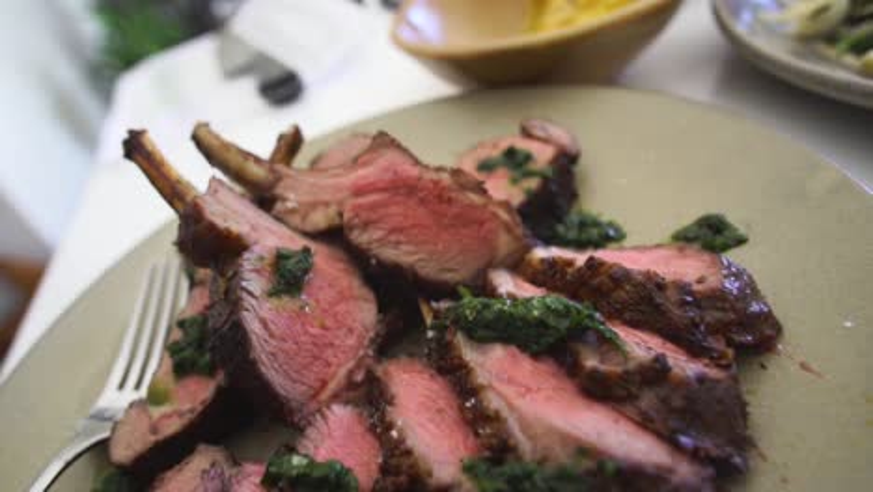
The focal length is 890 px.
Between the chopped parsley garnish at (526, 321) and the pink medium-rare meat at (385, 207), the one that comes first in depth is the chopped parsley garnish.
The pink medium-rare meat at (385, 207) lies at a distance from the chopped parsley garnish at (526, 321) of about 0.07 metres.
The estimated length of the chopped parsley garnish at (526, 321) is 0.05 metres.
